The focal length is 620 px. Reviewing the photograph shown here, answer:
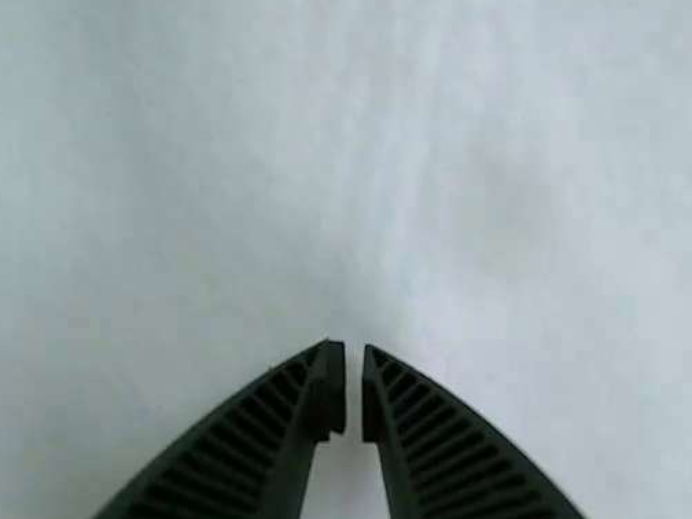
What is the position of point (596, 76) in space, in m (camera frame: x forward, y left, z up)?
(0.128, -0.052, 0.038)

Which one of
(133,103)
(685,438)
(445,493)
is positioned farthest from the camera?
(133,103)

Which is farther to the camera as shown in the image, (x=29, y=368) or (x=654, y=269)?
(x=29, y=368)

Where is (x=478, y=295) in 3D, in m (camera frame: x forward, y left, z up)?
(0.134, -0.029, -0.008)

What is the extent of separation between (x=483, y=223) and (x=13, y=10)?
13.2 cm

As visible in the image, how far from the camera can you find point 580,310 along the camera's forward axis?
128 mm

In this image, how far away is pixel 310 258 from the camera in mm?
144

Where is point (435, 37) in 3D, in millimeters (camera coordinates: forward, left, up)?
(137, -20, 49)

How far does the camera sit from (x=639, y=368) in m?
0.125

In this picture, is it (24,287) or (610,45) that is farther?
(24,287)

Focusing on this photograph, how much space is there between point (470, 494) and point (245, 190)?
0.089 meters

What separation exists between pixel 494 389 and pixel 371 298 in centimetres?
3.4

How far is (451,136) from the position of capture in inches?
5.34

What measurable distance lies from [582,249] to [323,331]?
0.197 feet

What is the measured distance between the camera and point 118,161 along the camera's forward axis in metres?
0.158

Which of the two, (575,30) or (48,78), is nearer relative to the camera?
(575,30)

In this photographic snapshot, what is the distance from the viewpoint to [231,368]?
149 millimetres

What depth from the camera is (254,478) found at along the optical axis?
0.313 ft

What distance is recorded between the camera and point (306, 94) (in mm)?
145

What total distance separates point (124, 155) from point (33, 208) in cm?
2.9

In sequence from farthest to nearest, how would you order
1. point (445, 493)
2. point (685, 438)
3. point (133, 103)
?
point (133, 103) > point (685, 438) > point (445, 493)

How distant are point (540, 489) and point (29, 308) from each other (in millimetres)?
135

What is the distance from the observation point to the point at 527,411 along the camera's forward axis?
13.1cm
